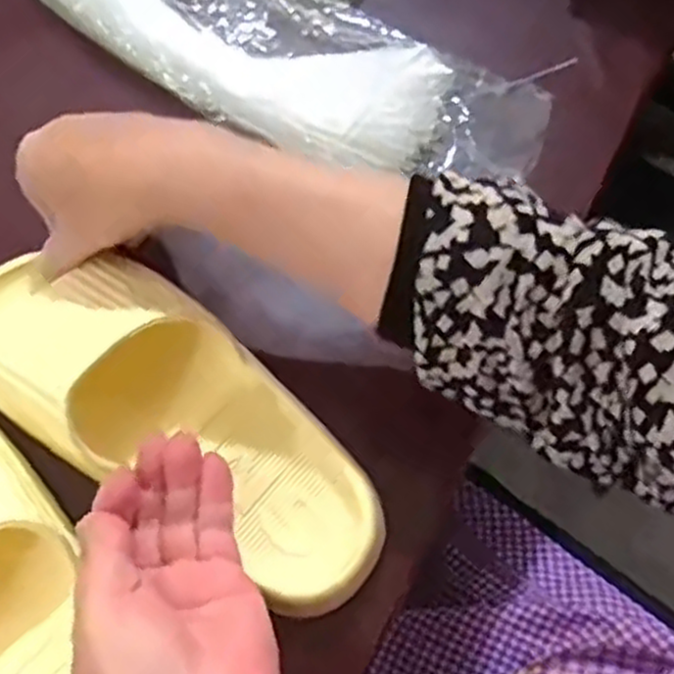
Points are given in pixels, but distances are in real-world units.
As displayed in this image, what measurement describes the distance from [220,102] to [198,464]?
0.250 m

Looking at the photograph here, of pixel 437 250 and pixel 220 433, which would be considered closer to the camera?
pixel 437 250

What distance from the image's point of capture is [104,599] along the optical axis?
0.304m

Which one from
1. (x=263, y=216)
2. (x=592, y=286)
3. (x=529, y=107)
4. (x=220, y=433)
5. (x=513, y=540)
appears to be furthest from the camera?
(x=513, y=540)

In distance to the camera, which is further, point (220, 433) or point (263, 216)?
point (220, 433)

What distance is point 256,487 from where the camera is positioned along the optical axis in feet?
1.296

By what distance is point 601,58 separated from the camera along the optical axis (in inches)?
20.81

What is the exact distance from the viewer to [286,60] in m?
0.501

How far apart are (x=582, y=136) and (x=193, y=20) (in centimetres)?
27.4

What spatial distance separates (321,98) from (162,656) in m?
0.336

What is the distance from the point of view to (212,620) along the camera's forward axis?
31.9 centimetres

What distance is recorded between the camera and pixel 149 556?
0.353 m

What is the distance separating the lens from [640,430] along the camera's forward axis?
30.0cm

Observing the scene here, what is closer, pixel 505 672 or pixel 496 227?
pixel 496 227

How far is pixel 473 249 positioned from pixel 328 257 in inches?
2.75

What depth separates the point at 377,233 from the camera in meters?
0.346

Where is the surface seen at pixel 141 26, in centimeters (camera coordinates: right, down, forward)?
(-13.0, -20.7, 52.4)

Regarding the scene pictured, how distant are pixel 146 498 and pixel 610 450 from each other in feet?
0.680

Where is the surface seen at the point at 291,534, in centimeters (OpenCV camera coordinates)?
(-2.2, 9.6, 38.4)

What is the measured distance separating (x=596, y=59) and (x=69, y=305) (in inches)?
14.97

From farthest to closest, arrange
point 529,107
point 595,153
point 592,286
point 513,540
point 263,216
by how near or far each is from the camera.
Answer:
point 513,540 → point 595,153 → point 529,107 → point 263,216 → point 592,286

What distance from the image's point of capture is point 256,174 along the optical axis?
0.350 metres

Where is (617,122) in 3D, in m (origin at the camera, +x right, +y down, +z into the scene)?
(0.183, -0.140, 0.505)
